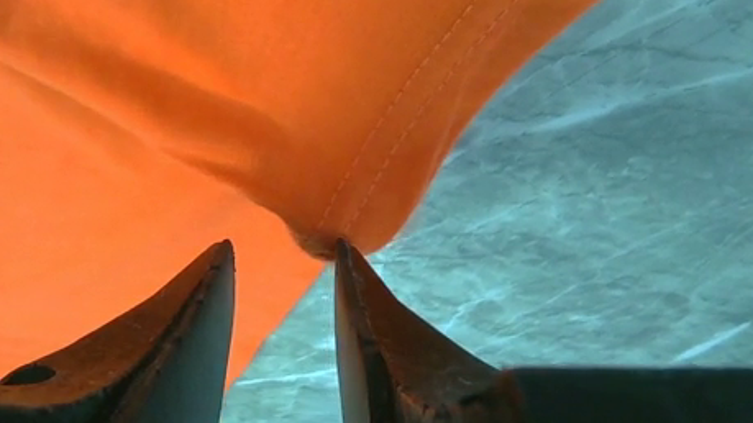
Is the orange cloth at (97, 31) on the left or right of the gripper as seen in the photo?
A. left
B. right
A. left
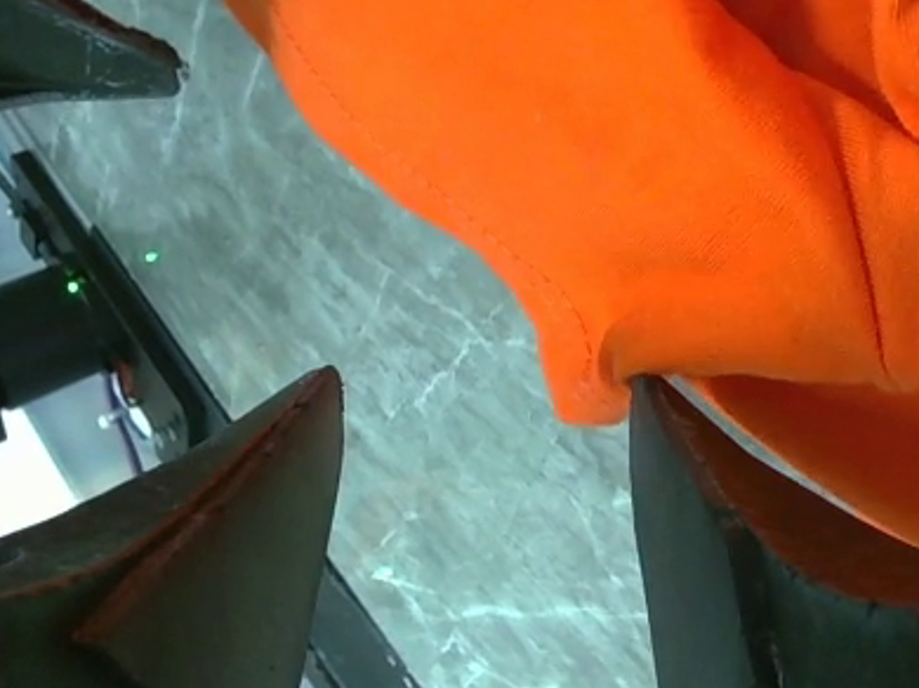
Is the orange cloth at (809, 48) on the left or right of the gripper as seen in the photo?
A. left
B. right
B. right
